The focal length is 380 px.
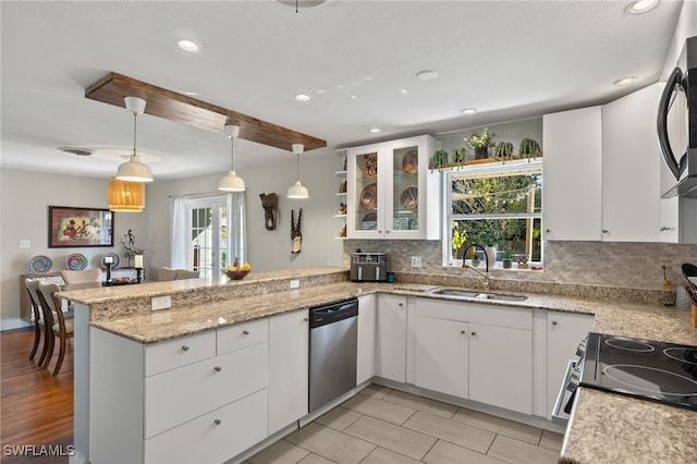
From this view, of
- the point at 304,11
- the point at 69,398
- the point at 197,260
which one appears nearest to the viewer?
the point at 304,11

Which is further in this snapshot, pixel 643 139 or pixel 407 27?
pixel 643 139

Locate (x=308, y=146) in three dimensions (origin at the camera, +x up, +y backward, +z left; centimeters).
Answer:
(88, -391, 41)

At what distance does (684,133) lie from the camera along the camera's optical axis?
1.15 meters

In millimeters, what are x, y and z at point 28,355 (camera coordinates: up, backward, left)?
(-1440, -4430, 3725)

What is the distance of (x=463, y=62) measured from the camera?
2.20 metres

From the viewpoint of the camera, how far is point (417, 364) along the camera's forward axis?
3.23 m

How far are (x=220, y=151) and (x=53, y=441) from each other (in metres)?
3.11

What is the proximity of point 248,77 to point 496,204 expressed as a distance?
2475mm

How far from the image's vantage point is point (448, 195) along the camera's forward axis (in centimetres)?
385

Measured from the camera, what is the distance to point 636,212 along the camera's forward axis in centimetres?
254

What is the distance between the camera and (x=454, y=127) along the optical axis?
3537 millimetres

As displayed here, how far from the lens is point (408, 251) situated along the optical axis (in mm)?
4012

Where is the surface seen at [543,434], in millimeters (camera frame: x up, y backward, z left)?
(-1417, -2666, -1371)

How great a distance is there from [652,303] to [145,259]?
24.9 ft

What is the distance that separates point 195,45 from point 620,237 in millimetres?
2930

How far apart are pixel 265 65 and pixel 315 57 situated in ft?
1.07

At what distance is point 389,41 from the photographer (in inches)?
77.4

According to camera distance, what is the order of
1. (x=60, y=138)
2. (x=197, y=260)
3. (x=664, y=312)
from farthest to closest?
(x=197, y=260) → (x=60, y=138) → (x=664, y=312)

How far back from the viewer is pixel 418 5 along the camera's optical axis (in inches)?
65.3

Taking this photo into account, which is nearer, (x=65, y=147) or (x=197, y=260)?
(x=65, y=147)

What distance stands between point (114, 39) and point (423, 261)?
121 inches

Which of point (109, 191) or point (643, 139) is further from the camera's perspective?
point (109, 191)
